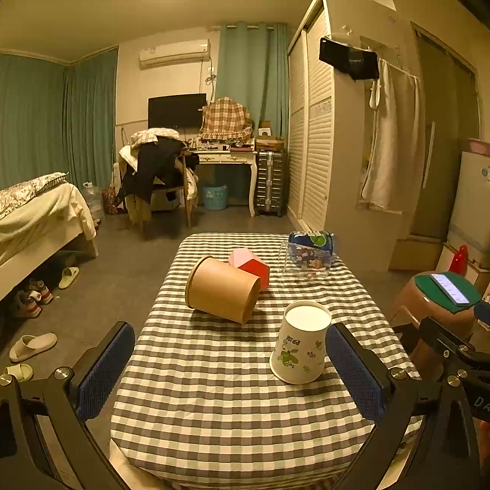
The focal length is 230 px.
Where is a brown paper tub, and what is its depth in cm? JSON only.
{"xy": [221, 288], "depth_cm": 30.9}
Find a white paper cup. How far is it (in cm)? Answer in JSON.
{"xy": [300, 343], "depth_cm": 21.8}
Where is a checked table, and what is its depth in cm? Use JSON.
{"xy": [222, 399], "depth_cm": 21.9}
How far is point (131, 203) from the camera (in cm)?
200.1
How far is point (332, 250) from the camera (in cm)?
48.1
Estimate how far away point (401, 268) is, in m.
1.456
